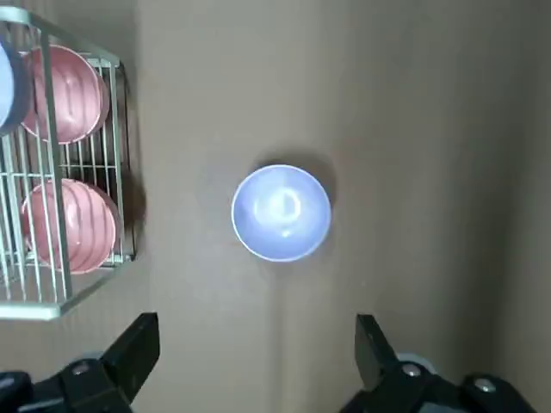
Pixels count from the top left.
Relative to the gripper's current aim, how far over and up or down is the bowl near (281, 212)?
Right by 0.8 centimeters and up by 0.4 centimeters.
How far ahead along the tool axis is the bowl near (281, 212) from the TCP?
35.7 centimeters.
